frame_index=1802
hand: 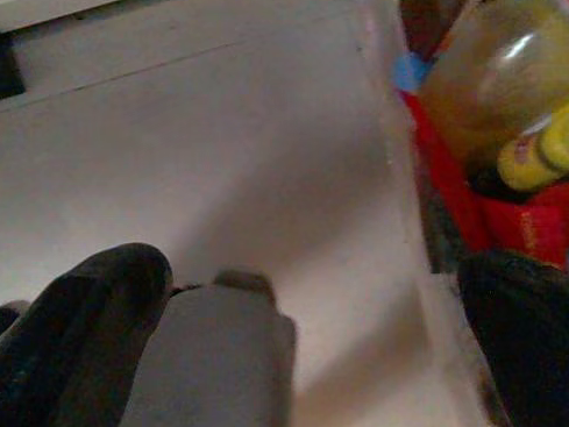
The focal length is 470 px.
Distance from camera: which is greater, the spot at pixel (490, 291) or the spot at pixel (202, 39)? the spot at pixel (202, 39)
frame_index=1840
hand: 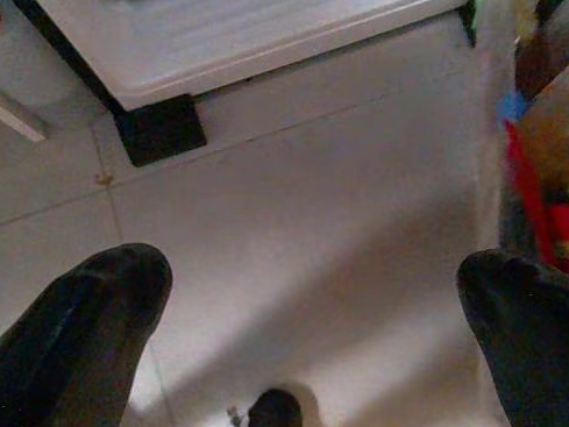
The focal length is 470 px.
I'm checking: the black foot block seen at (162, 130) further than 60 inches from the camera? no
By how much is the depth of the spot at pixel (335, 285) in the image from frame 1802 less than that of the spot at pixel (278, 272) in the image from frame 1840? 3.9 inches
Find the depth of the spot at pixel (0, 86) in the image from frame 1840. 24.4 inches
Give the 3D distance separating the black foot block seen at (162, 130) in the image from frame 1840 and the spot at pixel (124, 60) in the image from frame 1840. 4.1 inches
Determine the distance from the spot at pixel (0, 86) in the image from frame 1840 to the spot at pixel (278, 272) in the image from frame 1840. 17.7 inches
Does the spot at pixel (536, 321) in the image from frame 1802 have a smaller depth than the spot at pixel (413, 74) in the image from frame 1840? yes
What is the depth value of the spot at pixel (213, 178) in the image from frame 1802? 21.7 inches
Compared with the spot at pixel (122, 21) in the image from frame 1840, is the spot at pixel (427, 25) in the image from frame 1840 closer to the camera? no
